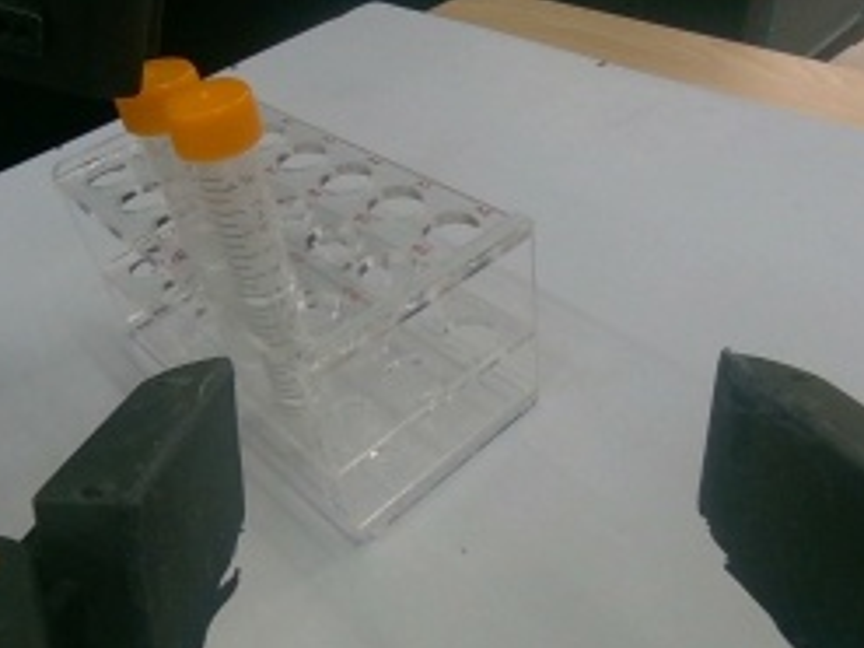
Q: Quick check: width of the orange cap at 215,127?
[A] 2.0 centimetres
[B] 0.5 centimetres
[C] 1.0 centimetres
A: A
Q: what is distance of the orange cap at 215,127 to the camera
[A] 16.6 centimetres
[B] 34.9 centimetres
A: A
